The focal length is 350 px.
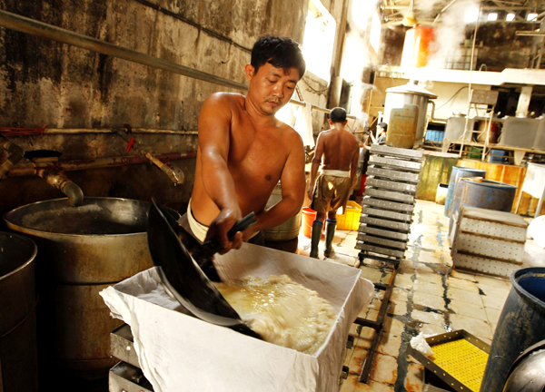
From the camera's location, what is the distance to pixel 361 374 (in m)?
3.11

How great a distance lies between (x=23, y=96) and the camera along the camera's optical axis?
257cm

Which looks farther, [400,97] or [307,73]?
[307,73]

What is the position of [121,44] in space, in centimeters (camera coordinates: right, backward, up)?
(-142, -326, 142)

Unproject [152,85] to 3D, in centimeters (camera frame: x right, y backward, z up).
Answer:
(-130, -376, 120)

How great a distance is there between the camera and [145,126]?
379 centimetres

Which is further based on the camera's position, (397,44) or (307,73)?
(397,44)

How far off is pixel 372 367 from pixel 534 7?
1839 cm

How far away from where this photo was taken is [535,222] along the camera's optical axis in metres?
8.30

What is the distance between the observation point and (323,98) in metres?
10.9

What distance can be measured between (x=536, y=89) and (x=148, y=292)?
60.9 feet

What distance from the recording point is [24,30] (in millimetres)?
1711

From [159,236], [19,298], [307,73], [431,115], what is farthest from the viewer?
[431,115]

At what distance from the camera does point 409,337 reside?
3791 mm

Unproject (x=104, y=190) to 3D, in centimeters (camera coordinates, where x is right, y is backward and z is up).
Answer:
(-165, -340, 6)

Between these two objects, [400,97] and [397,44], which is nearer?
[400,97]

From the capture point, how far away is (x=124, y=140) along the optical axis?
3.26 m

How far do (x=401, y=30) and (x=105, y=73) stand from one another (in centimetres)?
1979

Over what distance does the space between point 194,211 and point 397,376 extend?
242cm

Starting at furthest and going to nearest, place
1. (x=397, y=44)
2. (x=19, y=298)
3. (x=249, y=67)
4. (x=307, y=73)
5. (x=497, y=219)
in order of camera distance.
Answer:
(x=397, y=44) → (x=307, y=73) → (x=497, y=219) → (x=249, y=67) → (x=19, y=298)

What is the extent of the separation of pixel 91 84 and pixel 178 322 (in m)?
2.73

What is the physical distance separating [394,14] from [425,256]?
1557 cm

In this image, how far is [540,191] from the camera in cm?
883
